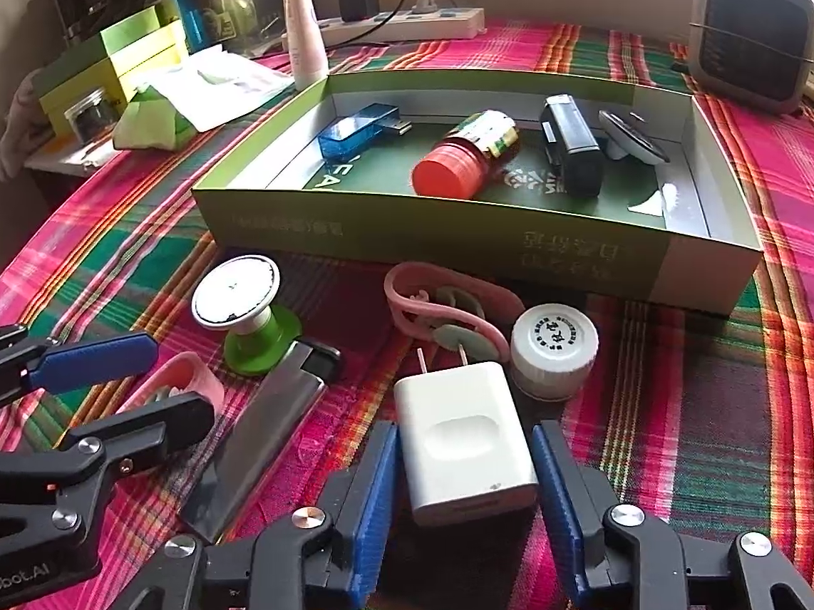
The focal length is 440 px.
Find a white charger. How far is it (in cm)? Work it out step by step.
Position in the image: (462, 437)
Opposite edges: (402, 442), (519, 423)
Apparent span = √((519 − 402)² + (442 − 423)²) = 119 px
Actual span ≈ 3.1 cm
Distance = focal length × actual span ÷ apparent span = 440 × 3.1 ÷ 119 = 11.5 cm
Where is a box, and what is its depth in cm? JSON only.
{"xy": [668, 235], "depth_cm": 13.3}
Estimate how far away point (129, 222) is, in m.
0.233
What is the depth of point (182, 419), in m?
0.118
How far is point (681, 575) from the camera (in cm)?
5.9
